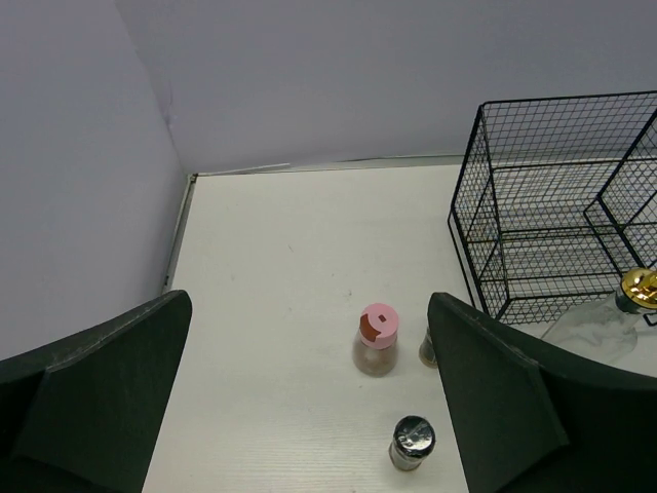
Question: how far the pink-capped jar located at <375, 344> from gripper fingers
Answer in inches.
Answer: 13.5 inches

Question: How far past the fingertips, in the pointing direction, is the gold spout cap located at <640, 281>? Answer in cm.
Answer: 10.1 centimetres

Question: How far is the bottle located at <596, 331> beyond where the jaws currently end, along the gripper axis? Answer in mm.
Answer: 91 millimetres

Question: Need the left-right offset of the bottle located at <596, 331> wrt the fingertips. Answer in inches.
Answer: right 9.8 inches

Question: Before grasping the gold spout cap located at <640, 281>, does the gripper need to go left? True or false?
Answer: false

